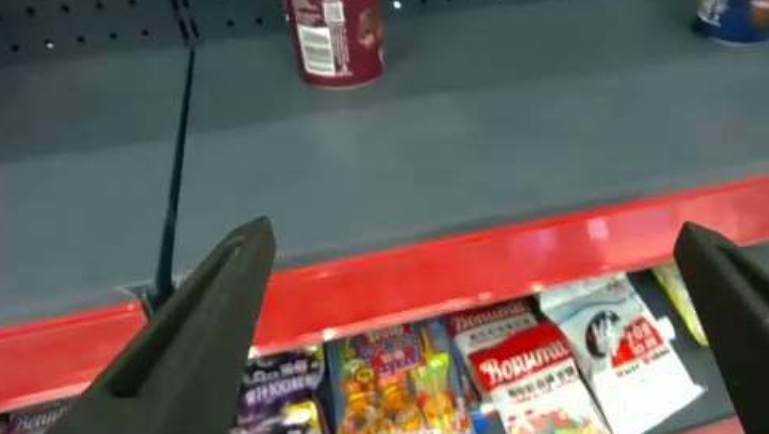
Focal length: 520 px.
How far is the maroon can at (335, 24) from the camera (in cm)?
36.8
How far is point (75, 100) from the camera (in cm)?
38.9
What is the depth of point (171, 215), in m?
0.295
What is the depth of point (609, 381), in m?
0.642
